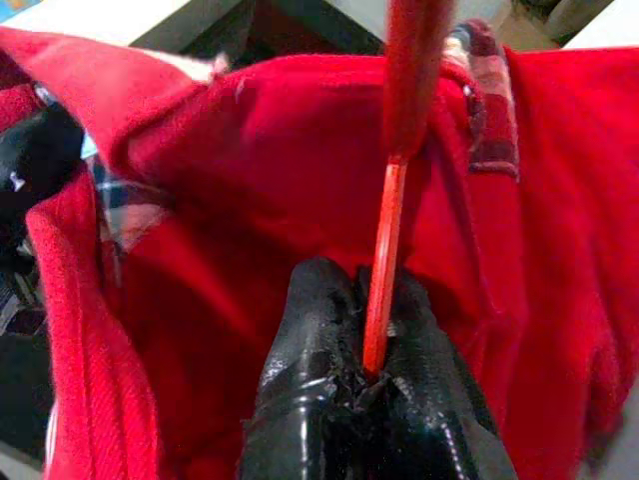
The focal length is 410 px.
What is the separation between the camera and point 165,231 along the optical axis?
12.6cm

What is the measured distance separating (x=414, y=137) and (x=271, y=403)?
0.051 meters

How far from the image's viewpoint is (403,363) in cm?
6.2

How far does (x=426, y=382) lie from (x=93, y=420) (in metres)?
0.078

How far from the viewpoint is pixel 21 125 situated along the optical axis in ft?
0.520

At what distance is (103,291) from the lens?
125mm

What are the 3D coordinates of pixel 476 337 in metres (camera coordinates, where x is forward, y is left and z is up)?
(0.099, -0.039, -0.025)

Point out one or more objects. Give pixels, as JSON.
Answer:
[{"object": "hanger", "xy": [384, 260]}]

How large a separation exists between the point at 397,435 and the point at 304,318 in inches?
0.88

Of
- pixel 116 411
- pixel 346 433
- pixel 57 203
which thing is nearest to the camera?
pixel 346 433

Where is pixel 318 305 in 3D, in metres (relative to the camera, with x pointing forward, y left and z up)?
(0.070, 0.000, -0.012)

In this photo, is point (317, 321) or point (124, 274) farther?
point (124, 274)

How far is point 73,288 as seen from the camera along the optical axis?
0.353 feet

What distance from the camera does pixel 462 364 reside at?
6.3 cm

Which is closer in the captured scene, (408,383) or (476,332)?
(408,383)

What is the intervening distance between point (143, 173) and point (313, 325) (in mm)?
72

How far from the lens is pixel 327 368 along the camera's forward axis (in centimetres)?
6.0

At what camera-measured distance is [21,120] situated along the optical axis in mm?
158
